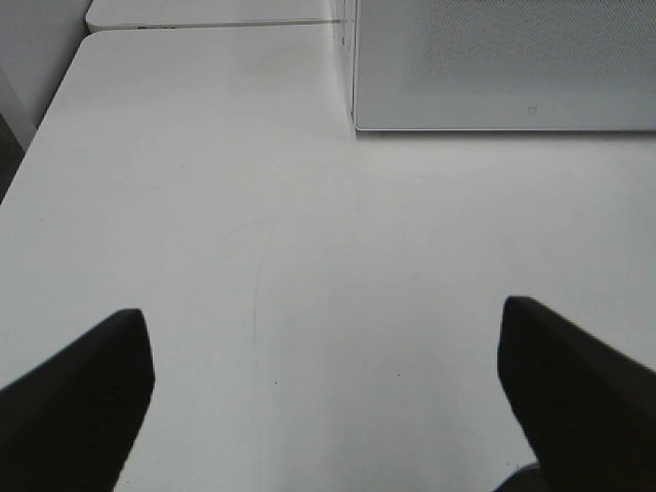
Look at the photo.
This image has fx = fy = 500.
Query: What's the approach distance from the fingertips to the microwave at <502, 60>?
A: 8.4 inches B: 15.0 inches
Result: B
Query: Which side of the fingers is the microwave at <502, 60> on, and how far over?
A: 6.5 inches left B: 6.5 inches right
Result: B
